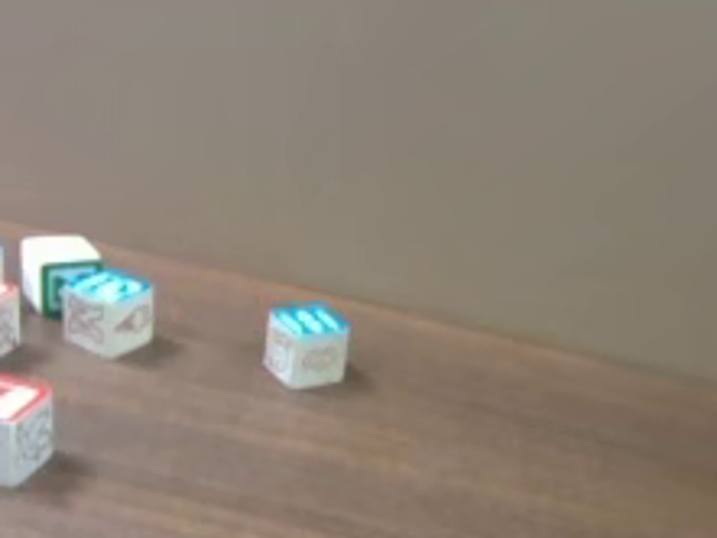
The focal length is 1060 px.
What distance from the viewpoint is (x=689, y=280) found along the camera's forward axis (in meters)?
0.600

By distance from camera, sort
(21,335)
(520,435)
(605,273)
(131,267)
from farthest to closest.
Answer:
1. (131,267)
2. (605,273)
3. (21,335)
4. (520,435)

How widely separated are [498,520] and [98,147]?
1.157 feet

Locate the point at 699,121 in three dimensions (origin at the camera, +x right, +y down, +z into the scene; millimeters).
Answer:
(188, -83, 570)

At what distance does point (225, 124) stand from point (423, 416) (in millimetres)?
222

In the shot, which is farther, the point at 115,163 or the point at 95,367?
the point at 115,163

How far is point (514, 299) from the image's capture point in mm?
635

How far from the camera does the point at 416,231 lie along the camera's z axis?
63.8 cm

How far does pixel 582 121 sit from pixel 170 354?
9.91 inches

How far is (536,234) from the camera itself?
617mm

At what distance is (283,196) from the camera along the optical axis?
25.70 inches

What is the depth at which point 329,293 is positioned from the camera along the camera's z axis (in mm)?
662

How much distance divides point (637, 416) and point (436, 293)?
153mm

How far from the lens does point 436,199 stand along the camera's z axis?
0.628m

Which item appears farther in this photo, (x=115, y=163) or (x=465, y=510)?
(x=115, y=163)

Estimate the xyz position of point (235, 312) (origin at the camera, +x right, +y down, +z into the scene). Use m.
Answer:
(-0.064, 0.025, 0.613)

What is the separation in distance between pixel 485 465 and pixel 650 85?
23.3 cm

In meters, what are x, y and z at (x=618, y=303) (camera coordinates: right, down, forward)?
(0.154, 0.019, 0.617)

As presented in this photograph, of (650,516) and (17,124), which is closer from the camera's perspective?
(650,516)

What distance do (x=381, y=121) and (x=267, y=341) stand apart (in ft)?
0.466

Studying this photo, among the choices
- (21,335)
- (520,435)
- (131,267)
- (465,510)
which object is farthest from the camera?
(131,267)

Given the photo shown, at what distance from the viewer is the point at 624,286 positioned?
0.613 m

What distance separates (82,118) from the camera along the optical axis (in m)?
0.670
